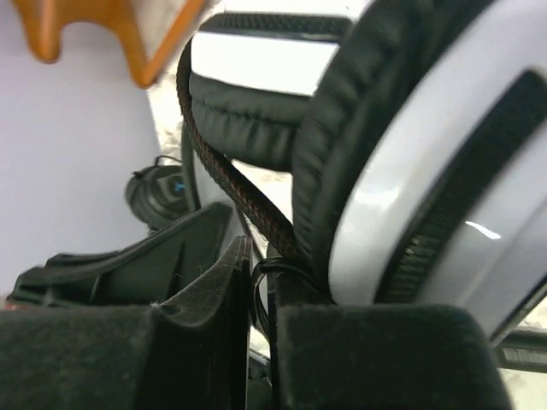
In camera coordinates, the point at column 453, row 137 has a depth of 70 mm.
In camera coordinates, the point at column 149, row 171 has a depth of 526 mm.
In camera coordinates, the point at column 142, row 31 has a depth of 577 mm.
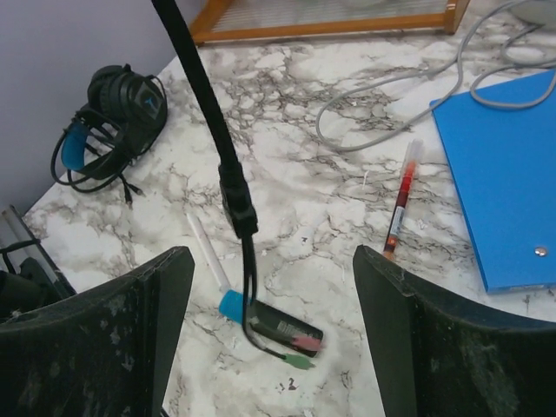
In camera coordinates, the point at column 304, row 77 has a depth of 502 mm.
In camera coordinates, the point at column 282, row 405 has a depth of 281 mm.
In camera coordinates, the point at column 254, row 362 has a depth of 309 mm.
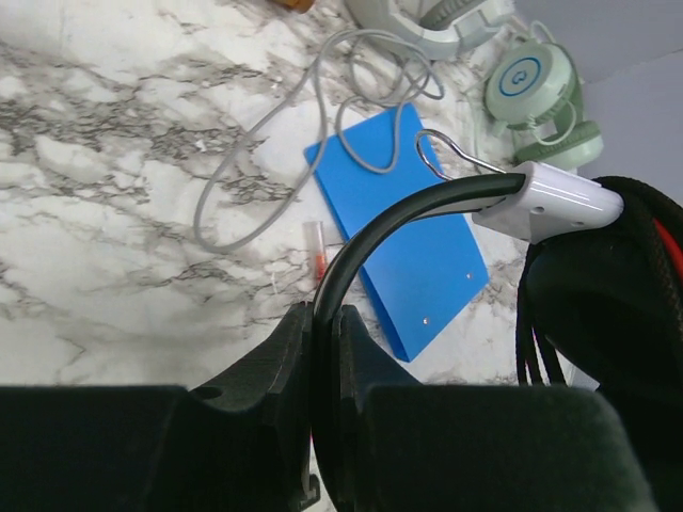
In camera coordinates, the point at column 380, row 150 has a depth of 415 mm.
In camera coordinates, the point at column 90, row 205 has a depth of 262 mm.
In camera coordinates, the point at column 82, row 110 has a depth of 260 mm.
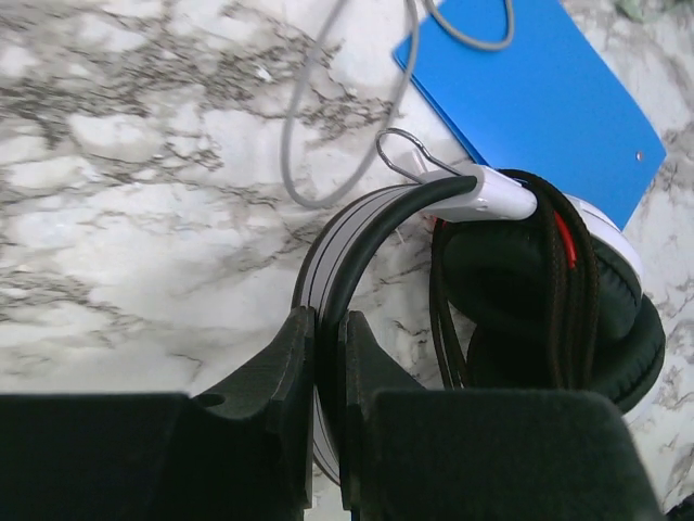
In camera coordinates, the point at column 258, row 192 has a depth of 233 mm.
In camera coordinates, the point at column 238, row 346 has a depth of 226 mm.
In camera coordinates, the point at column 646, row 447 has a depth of 392 mm.
